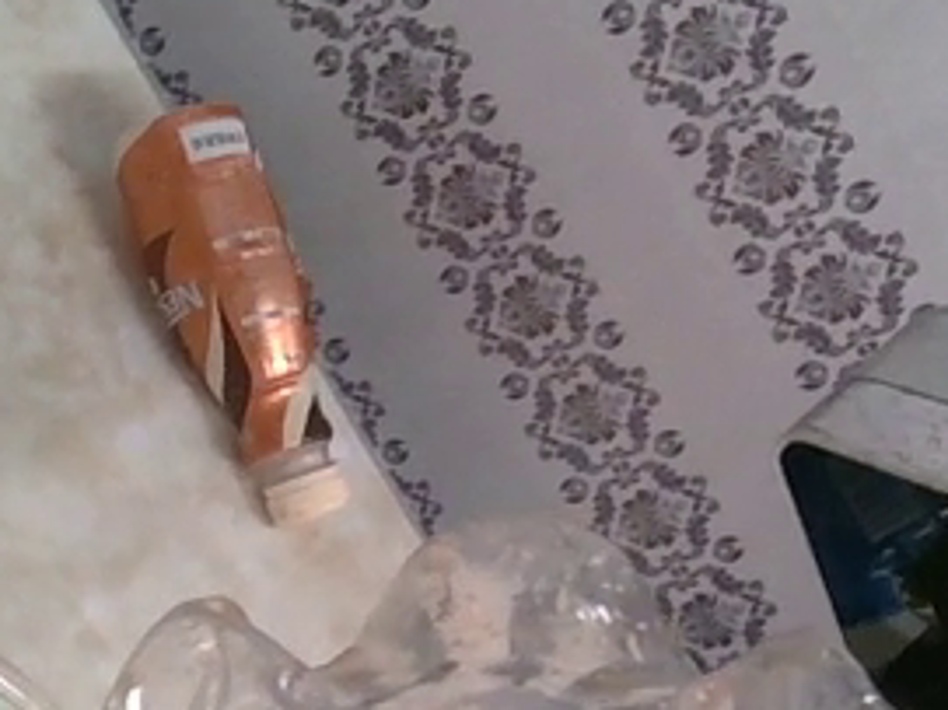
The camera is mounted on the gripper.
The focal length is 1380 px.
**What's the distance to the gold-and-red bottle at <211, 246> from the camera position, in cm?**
approx. 53.0 cm

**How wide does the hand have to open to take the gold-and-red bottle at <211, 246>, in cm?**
approx. 5.5 cm

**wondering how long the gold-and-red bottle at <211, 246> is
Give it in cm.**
approx. 16.5 cm

